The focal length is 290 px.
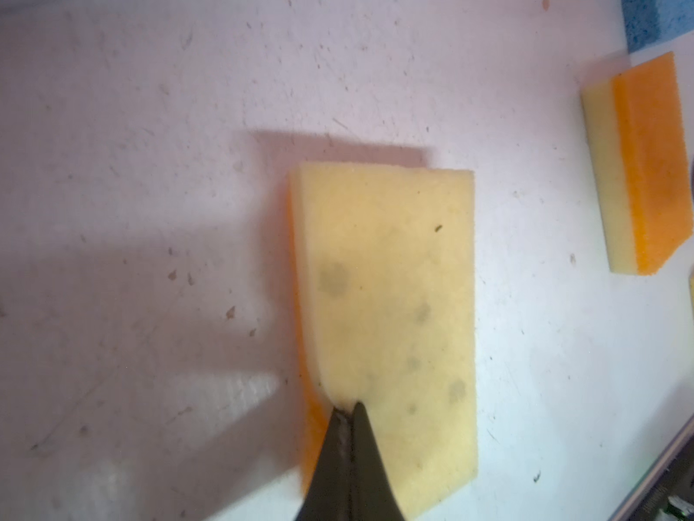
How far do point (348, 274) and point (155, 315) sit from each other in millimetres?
59

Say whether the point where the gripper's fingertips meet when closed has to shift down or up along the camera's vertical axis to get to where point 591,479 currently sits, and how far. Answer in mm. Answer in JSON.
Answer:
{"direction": "down", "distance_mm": 90}

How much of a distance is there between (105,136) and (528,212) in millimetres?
182

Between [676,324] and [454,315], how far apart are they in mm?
285

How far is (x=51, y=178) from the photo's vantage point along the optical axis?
75mm

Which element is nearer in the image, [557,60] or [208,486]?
[208,486]

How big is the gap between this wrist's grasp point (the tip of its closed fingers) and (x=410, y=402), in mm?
23

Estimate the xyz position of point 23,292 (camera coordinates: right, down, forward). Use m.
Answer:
(-0.083, 0.008, 0.074)

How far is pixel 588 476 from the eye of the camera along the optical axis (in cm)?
19.8

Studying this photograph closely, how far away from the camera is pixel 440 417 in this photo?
0.351 feet

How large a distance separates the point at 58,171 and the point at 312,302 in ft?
0.24

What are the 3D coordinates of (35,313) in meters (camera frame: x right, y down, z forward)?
(-0.081, 0.013, 0.076)

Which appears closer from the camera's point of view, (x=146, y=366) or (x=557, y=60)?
(x=146, y=366)

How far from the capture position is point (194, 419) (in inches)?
3.68

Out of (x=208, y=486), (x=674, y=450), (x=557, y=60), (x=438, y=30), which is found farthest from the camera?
(x=674, y=450)

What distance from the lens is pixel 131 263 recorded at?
0.08 metres

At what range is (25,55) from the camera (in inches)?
2.82

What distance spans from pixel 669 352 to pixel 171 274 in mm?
366

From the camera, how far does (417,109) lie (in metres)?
0.12

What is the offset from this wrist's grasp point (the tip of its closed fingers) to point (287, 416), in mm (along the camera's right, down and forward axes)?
(-21, 4, 12)

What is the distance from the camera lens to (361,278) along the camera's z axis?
8.8 centimetres

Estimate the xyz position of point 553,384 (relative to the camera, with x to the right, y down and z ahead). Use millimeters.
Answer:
(125, 70, 176)

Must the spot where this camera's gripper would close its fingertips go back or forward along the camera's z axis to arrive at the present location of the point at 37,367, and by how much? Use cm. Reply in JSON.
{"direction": "back", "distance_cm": 1.8}

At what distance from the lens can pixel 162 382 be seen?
0.09 m

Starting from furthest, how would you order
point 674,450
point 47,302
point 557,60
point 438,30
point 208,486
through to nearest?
1. point 674,450
2. point 557,60
3. point 438,30
4. point 208,486
5. point 47,302
